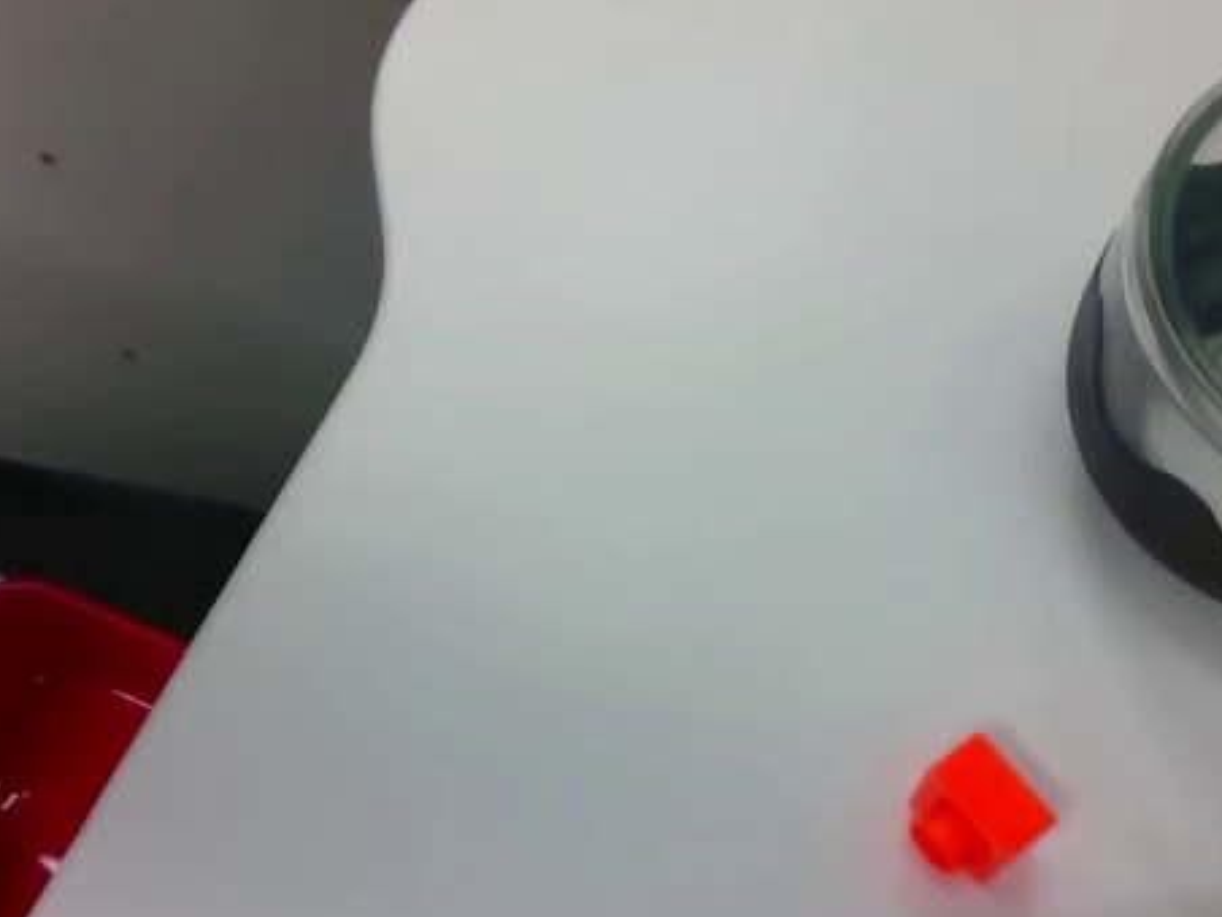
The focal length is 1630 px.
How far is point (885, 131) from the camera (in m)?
0.27
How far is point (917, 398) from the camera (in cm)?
25.3
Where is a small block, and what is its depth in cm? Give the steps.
Pixel: (977, 810)
Edge pixels: (923, 858), (1020, 772)
Apparent span = √((1020 - 923)² + (858 - 772)²) = 130 px
True span ≈ 1.8 cm
Distance = focal length · true span / apparent span = 1630 · 1.8 / 130 = 22.6 cm
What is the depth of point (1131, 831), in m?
0.23
